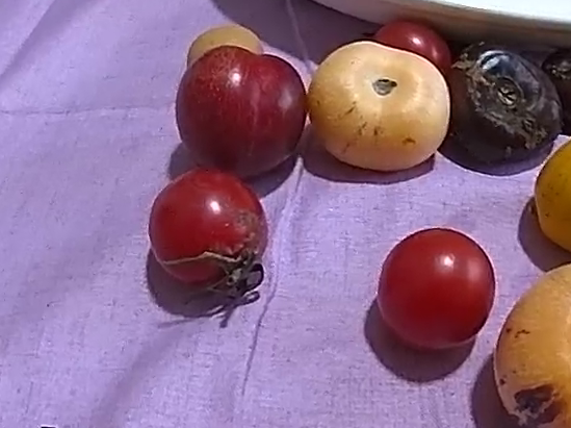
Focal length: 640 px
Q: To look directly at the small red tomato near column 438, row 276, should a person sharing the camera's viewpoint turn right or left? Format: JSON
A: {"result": "right"}
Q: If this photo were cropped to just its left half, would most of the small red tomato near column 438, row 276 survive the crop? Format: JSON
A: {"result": "no"}
